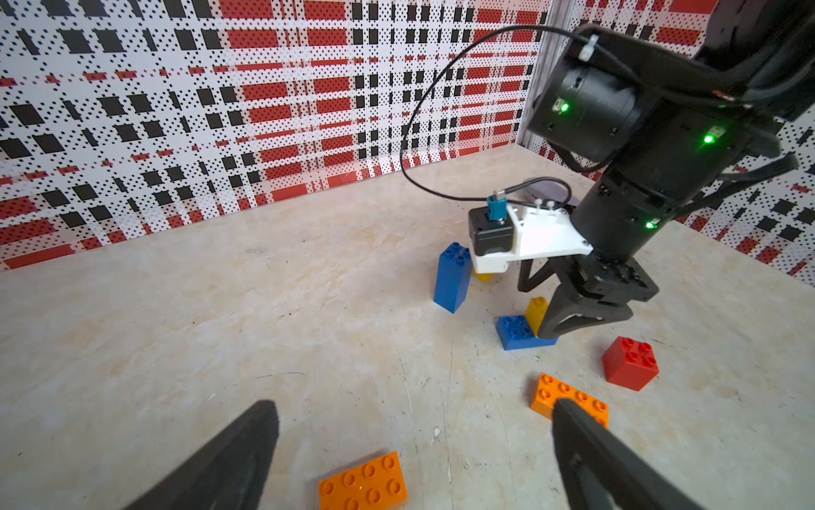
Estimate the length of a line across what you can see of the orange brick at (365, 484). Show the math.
Actual span ≈ 6.5 cm
Edges: (317, 492), (403, 478)
Apparent span = sqrt((403 - 317)^2 + (492 - 478)^2) = 87 px
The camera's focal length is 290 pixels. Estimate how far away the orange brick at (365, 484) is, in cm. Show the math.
Distance = focal length * actual span / apparent span = 290 * 6.5 / 87 = 21.7 cm
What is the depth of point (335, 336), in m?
0.34
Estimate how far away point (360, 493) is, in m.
0.22
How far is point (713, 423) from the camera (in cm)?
28.4
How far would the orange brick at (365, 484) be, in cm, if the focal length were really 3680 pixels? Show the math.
Distance = focal length * actual span / apparent span = 3680 * 6.5 / 87 = 274.9 cm
